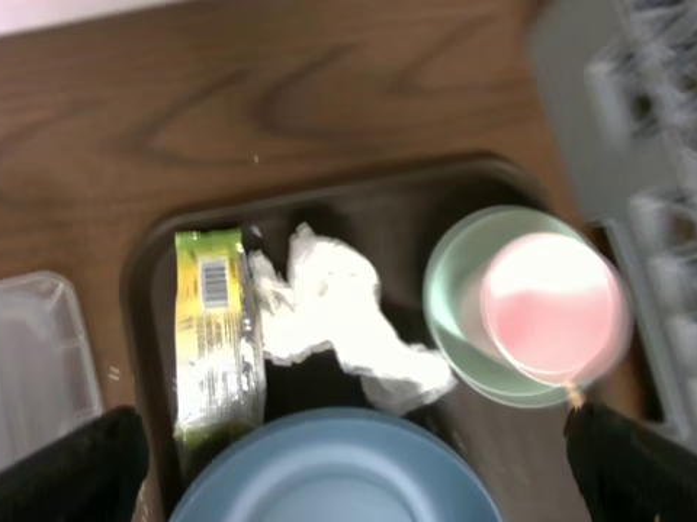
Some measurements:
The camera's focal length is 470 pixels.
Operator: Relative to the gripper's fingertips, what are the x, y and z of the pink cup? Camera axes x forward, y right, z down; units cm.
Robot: (15.5, 10.8, -0.3)
